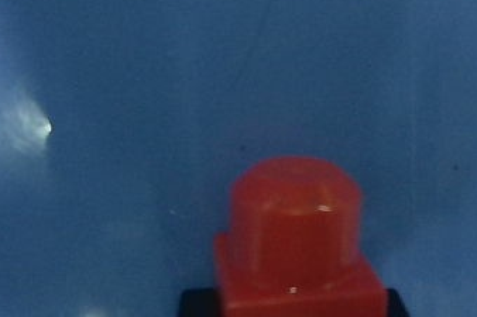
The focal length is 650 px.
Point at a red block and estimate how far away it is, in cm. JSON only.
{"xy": [302, 299], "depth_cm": 12.6}
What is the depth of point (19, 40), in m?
0.13
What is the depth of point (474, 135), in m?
0.16
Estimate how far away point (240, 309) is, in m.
0.13
